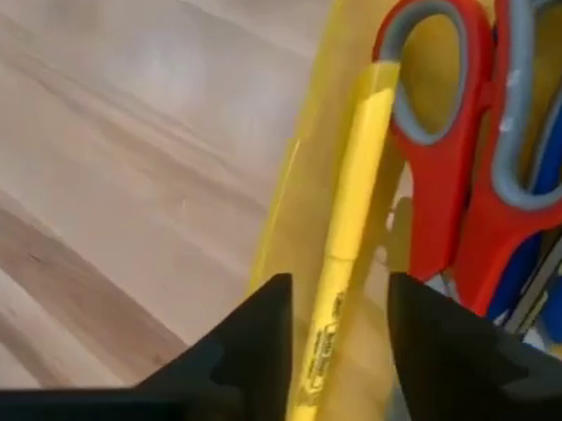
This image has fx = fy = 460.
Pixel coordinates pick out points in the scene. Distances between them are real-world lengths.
[INFO] est. distance point (313, 70) to point (148, 101): 8 centimeters
[INFO] point (319, 145) depth estimate: 17 centimeters
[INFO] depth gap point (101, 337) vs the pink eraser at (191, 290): no pink eraser visible
[INFO] yellow marker pixel: (339, 246)
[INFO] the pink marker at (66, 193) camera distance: not in the image
[INFO] pixel of the red-handled scissors: (463, 169)
